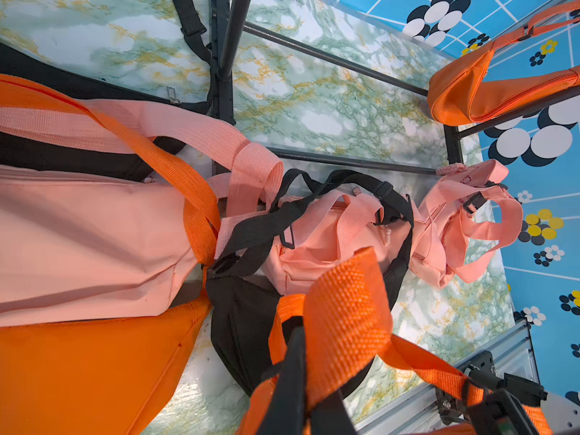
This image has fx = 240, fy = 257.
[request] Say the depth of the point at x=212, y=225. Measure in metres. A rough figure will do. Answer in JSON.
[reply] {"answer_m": 0.26}
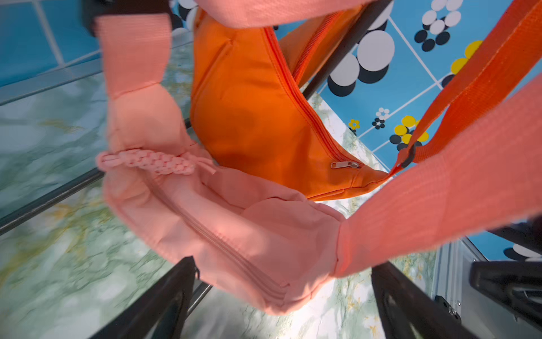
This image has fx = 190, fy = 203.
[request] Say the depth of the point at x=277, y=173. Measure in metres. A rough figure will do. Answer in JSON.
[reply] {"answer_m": 0.28}
